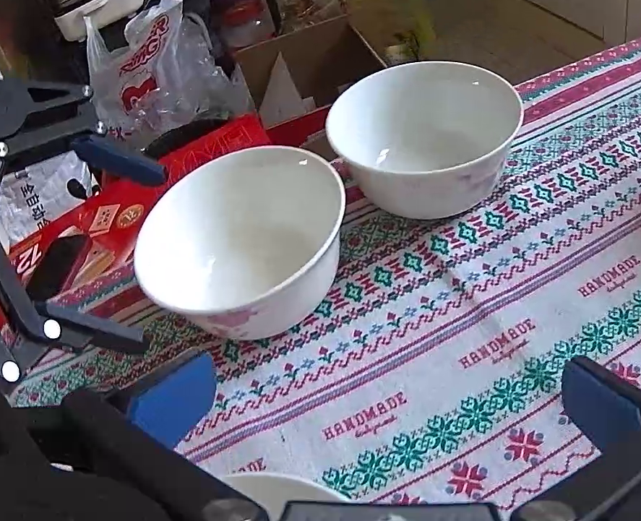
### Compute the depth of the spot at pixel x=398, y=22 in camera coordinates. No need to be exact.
120 centimetres.

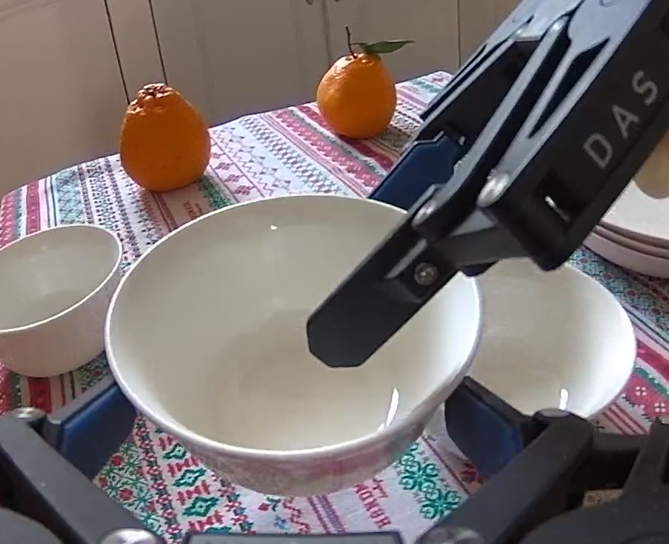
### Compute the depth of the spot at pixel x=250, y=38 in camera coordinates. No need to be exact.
110 centimetres.

